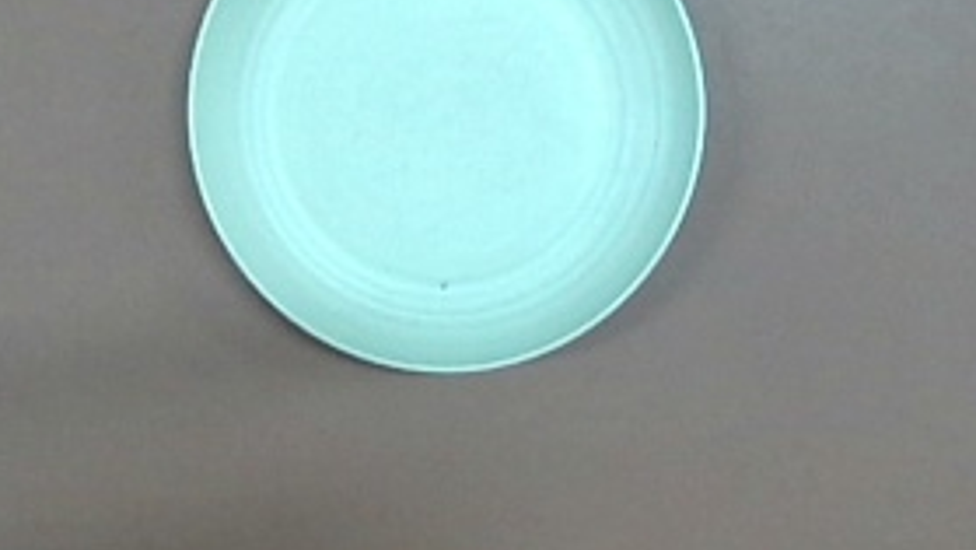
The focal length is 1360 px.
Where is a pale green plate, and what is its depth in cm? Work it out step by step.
Location: (449, 117)
Edge pixels: (190, 110), (701, 110)
Apparent size = 701 - 190 = 511 px
True size ~ 22.3 cm
Depth = focal length * true size / apparent size = 1360 * 22.3 / 511 = 59.4 cm
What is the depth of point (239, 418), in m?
0.630
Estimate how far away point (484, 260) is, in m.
0.616
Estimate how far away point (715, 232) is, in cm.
62.0
